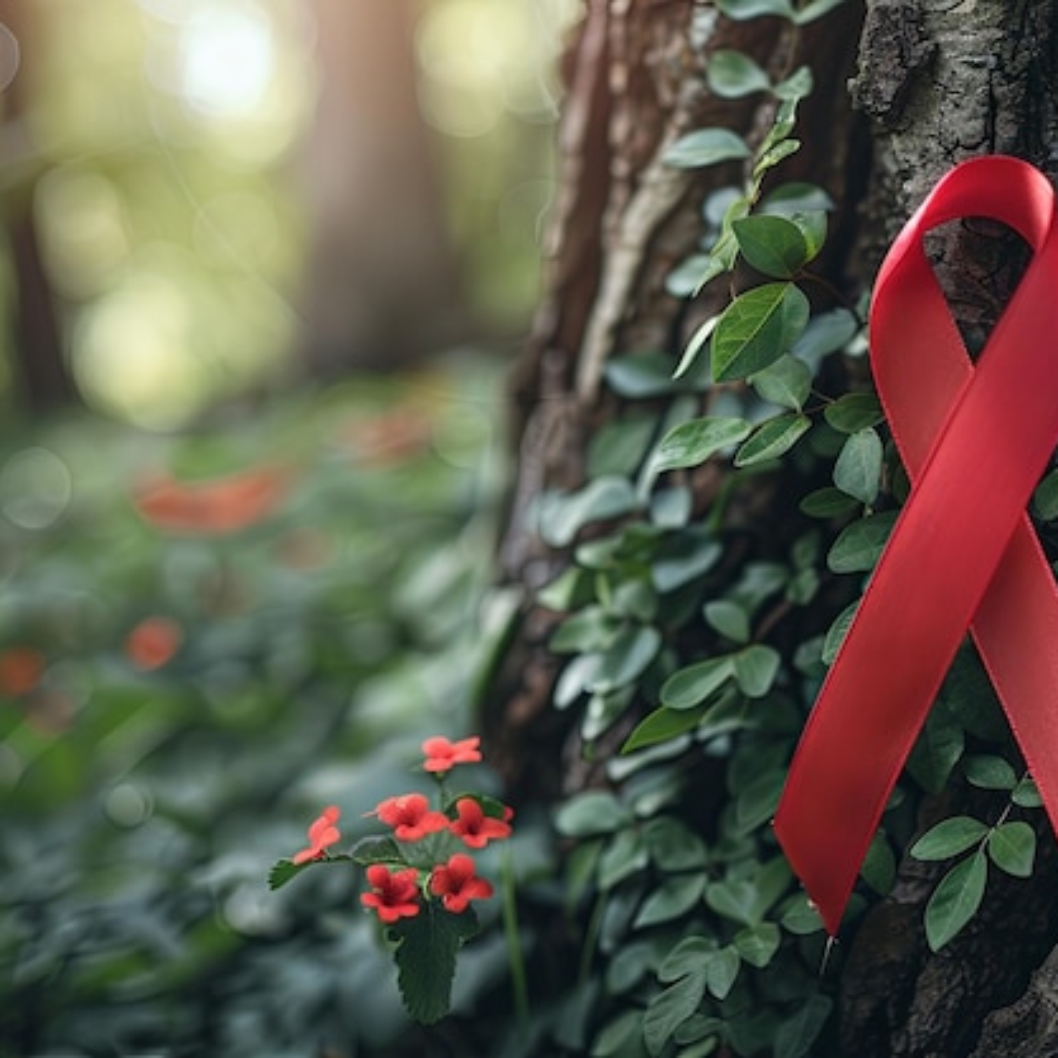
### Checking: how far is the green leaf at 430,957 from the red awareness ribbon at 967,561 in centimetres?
12.7

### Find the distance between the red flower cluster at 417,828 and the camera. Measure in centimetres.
40.8

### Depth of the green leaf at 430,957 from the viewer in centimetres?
40.8

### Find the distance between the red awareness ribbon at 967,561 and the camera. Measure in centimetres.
37.3

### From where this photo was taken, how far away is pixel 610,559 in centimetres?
45.8

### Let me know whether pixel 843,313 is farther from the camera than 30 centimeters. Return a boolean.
true

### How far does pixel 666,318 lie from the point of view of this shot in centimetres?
46.3

